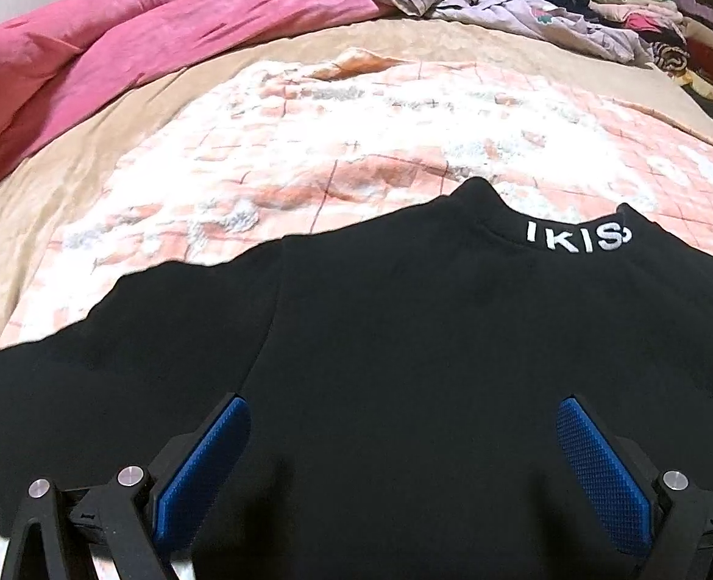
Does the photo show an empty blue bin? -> no
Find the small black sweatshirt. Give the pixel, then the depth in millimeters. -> (414, 347), 169 millimeters
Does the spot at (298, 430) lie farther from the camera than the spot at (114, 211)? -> no
